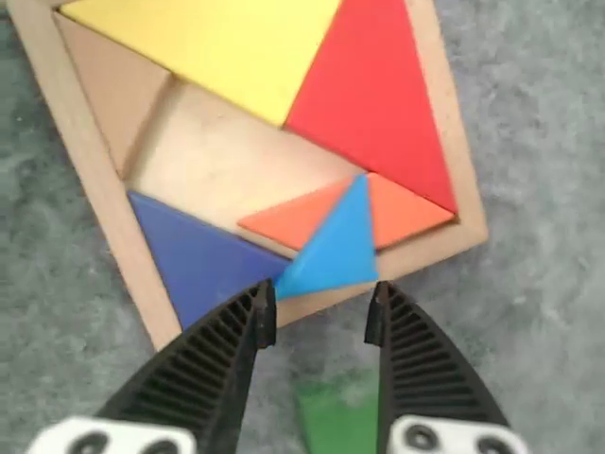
<question>Depth reading at the dark blue triangle located at <199, 260>?</question>
<answer>5.3 inches.</answer>
<question>What is the depth value of the light blue triangle located at <331, 248>?</question>
<answer>5.3 inches.</answer>
<question>What's the z-distance of pixel <449, 182> from the camera?</question>
<answer>5.8 inches.</answer>
<question>Next, the distance between the light blue triangle located at <331, 248> and the square wooden tray located at <86, 152>.</question>
<answer>3.0 inches.</answer>
<question>How far back from the lens is the square wooden tray located at <86, 152>?</question>
<answer>4.9 inches.</answer>
